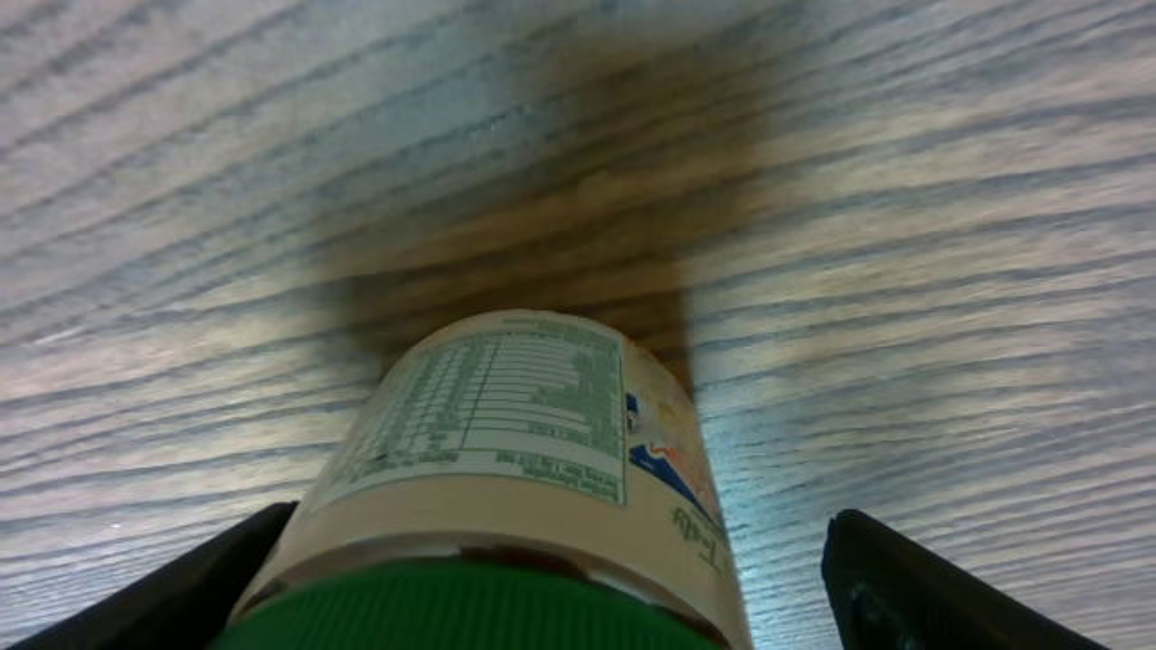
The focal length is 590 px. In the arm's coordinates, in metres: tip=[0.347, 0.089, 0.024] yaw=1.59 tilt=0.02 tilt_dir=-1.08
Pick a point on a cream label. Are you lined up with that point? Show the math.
Cream label: pixel (517, 427)
Where the gripper would land: (575, 429)
Gap right in the image ≈ -0.006 m
Gap up in the image ≈ 0.027 m
Image right, in the arm's axes = (cos(yaw), sin(yaw)) = (cos(1.59), sin(1.59)) = (-0.019, 1.000)
Image up, in the arm's axes = (-sin(yaw), cos(yaw)) = (-1.000, -0.019)
Move = gap right × image right + gap up × image up = -0.006 × (-0.019, 1.000) + 0.027 × (-1.000, -0.019) = (-0.027, -0.007) m
New position = tip + move = (0.347, 0.089) + (-0.027, -0.007) = (0.320, 0.082) m
Length of the move = √((-0.027)² + (-0.007)²) = 0.028 m
Lined up (within 0.02 m)? 0.028 ≥ 0.02, so no
